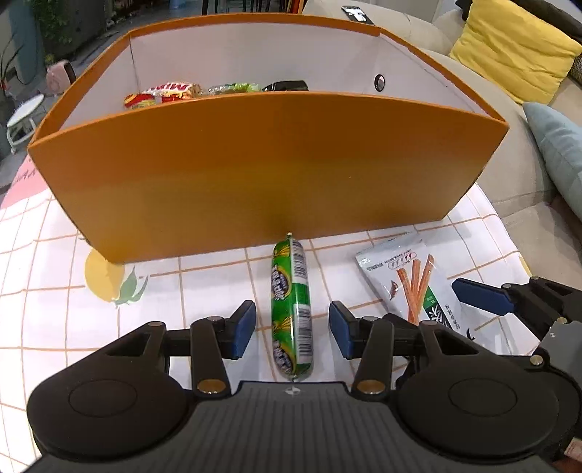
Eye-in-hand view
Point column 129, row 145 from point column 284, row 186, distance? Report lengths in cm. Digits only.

8.2

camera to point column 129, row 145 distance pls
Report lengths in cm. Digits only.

9.7

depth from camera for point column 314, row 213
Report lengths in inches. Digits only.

6.8

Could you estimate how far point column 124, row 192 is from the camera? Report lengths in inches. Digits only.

4.6

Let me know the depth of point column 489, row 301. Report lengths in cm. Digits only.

14.9

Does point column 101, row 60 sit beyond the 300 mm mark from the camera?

No.

